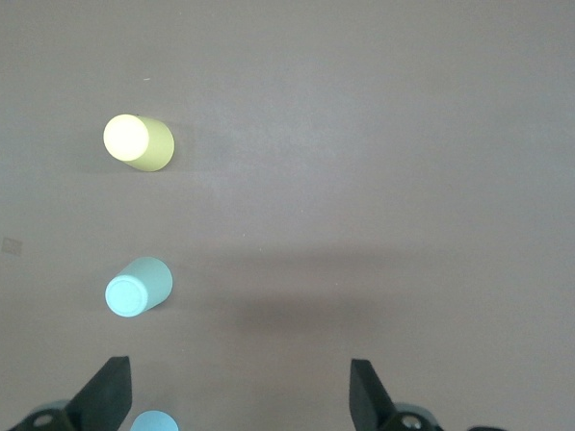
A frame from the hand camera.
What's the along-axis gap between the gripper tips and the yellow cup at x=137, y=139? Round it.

12 inches

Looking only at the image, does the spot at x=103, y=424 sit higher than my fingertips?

No

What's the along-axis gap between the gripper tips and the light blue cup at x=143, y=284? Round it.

12 inches

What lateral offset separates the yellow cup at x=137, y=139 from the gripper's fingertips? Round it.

6 inches left

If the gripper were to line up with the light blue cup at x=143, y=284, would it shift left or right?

Left

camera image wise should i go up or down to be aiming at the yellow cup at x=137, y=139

Up

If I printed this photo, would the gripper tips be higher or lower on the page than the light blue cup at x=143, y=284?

Lower

